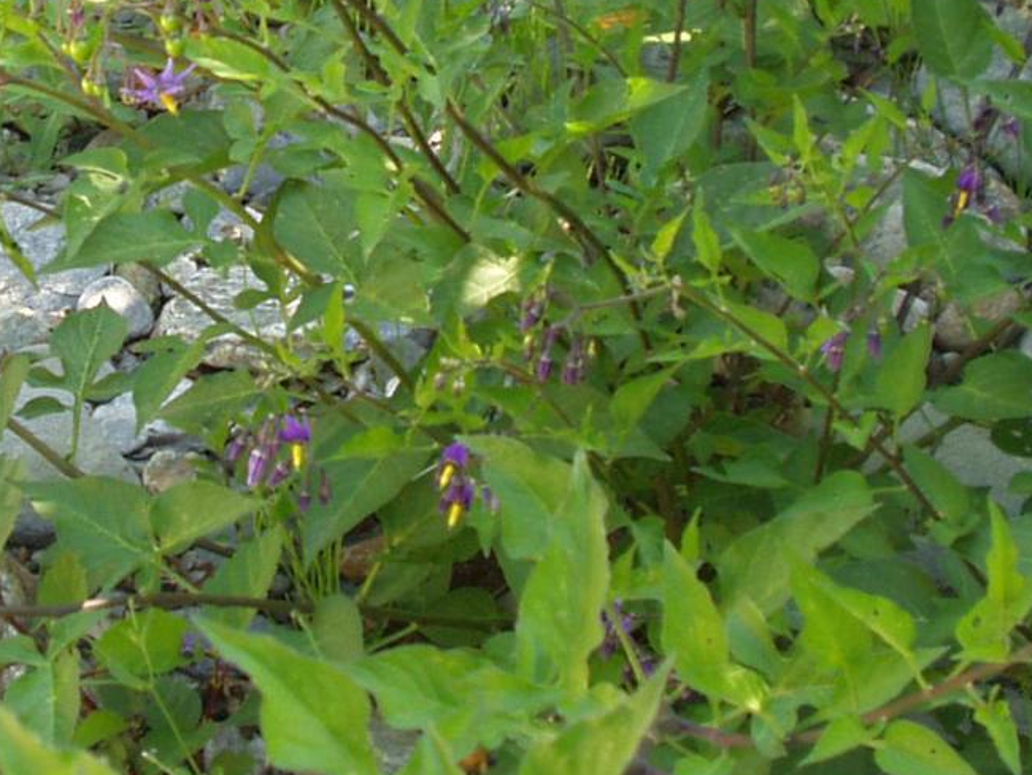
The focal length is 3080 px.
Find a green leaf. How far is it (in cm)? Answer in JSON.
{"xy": [567, 593], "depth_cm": 68.7}
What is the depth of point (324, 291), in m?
0.965
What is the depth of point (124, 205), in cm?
94.0
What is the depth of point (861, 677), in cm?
73.4
